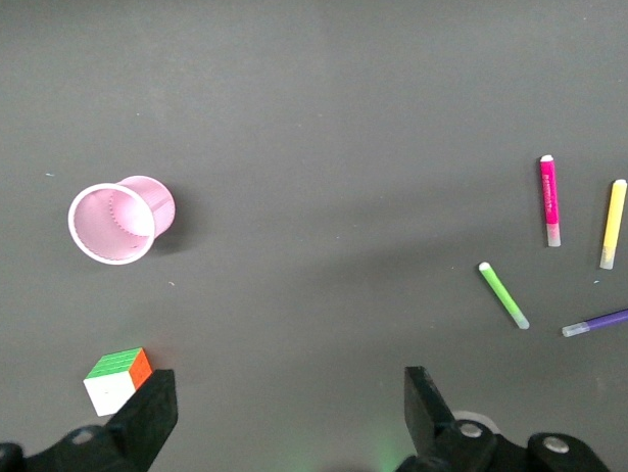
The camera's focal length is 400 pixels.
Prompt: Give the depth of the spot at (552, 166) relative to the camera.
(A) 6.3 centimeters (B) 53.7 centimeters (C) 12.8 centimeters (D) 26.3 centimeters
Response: B

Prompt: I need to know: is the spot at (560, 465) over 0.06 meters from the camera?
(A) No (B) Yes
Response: B

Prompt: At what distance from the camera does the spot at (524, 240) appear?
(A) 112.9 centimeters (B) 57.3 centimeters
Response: B

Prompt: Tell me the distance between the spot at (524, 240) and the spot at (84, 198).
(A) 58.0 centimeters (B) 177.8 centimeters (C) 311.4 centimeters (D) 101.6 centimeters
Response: A

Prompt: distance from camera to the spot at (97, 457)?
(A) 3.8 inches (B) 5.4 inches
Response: A

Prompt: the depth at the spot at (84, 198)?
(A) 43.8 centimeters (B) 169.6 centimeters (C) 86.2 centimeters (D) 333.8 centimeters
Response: A

